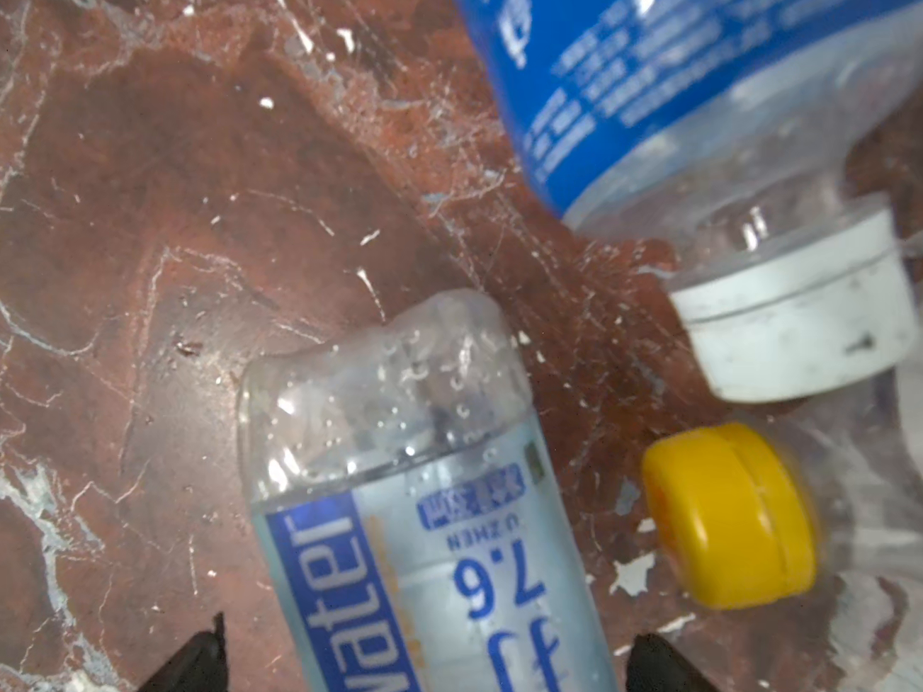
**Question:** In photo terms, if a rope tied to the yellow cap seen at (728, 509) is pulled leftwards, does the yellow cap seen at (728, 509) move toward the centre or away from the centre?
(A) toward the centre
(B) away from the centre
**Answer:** (A)

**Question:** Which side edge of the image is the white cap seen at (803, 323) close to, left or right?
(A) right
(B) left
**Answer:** (A)

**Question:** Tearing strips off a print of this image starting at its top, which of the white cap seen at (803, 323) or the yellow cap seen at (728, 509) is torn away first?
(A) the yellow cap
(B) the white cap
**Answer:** (B)

